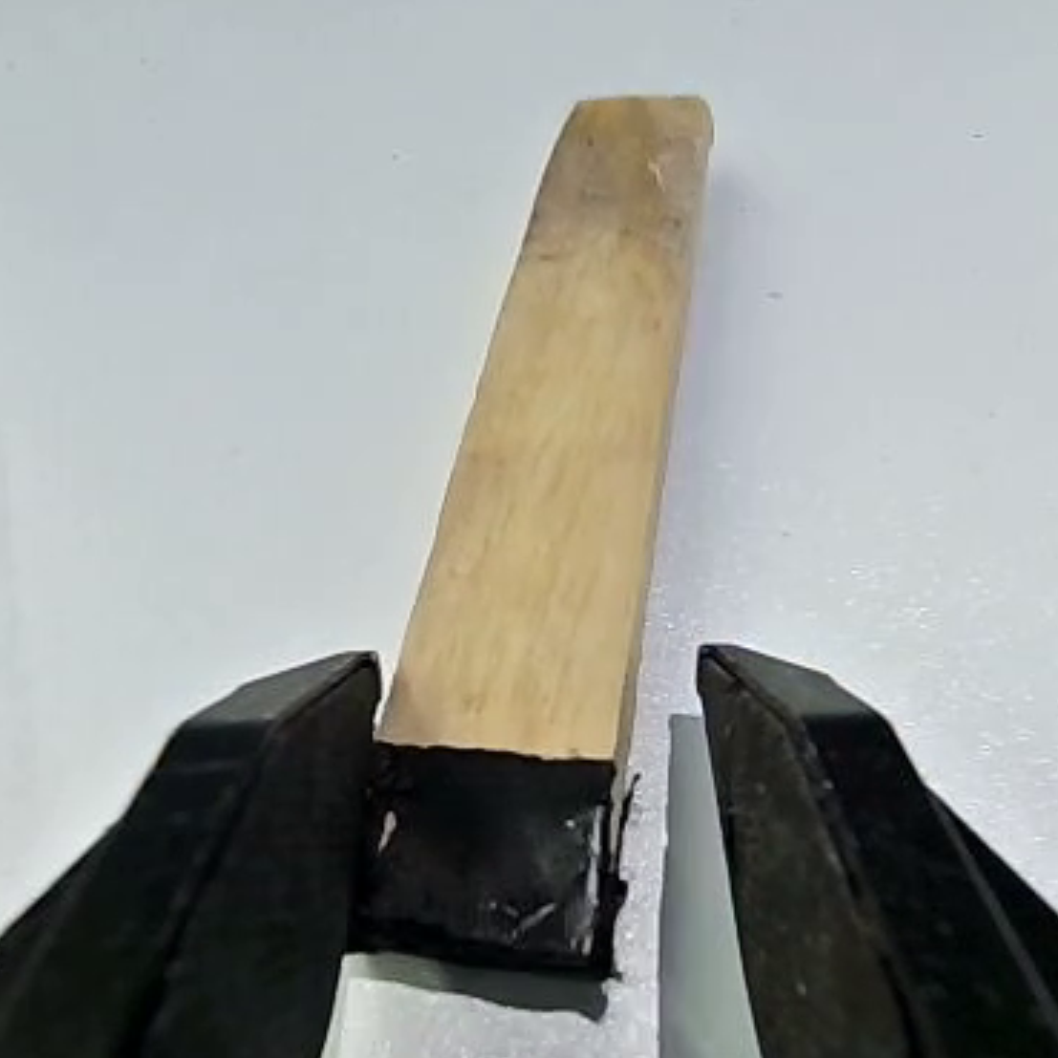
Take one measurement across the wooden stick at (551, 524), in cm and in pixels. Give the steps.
Physical size ≈ 2.7 cm
Edge pixels: (443, 510), (653, 537)
Apparent size = √((653 - 443)² + (537 - 510)²) = 212 px
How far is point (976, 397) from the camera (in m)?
0.132
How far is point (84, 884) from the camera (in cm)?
6.1
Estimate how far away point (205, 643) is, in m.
0.122
